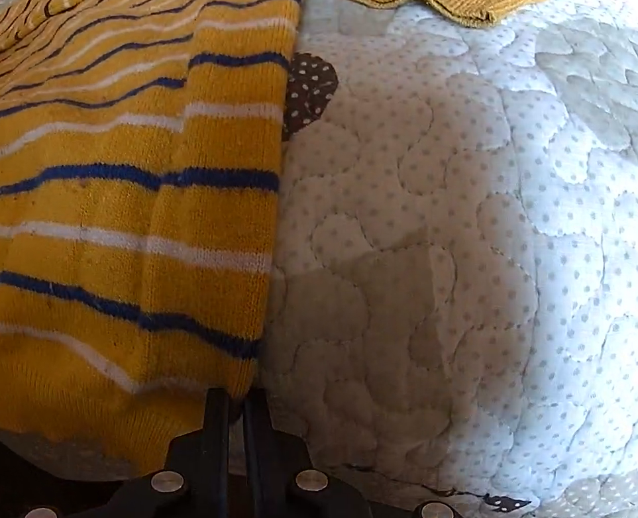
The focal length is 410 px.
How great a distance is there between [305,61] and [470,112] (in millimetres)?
60

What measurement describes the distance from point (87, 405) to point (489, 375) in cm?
12.0

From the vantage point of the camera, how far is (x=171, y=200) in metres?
0.109

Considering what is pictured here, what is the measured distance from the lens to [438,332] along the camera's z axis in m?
0.100

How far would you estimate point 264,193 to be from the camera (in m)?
0.110

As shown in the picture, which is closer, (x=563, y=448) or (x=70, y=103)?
(x=563, y=448)

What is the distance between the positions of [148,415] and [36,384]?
48 mm

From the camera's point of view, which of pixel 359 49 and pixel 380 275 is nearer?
pixel 380 275

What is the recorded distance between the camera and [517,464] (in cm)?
10.7

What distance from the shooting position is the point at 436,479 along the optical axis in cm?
11.2

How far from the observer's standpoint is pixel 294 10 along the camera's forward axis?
0.137 meters

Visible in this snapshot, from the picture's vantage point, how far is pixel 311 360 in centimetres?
10.7

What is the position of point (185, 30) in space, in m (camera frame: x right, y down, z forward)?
(-0.055, -0.108, 0.161)

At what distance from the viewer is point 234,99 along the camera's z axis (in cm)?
11.7

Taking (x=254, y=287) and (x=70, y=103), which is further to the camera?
(x=70, y=103)

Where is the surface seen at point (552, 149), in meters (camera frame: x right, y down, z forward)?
(0.068, -0.031, 0.099)

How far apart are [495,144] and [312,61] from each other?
69mm

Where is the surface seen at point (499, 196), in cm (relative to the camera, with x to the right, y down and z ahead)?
(4.8, -1.7, 10.0)

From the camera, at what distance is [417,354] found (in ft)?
0.333

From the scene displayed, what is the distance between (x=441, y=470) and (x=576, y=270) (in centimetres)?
7.0

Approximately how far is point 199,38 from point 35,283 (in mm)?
107
